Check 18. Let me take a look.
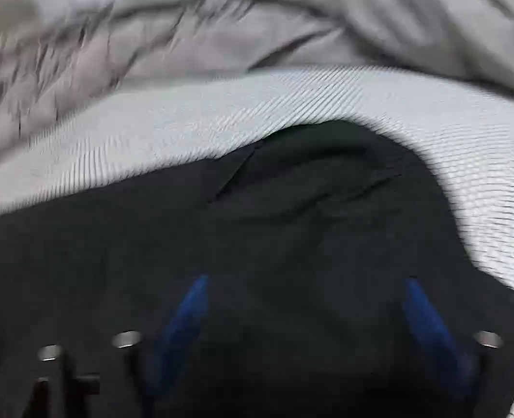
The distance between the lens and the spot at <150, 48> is 59.8 centimeters.
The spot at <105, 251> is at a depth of 22.5 centimeters.
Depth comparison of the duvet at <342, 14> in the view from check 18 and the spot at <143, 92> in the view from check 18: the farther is the spot at <143, 92> in the view from check 18.
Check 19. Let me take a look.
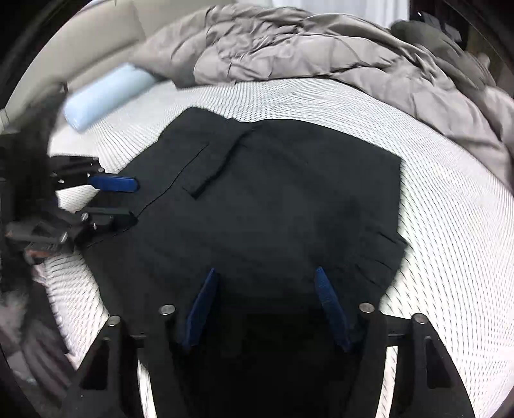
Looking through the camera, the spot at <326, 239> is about 14.8 centimeters away.
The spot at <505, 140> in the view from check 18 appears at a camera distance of 27.6 centimeters.
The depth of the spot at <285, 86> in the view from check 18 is 46.4 centimeters.
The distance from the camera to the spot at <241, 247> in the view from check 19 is 15.1 centimeters.
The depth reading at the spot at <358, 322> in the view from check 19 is 6.8 centimeters.
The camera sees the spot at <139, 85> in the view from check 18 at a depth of 59.9 centimeters.
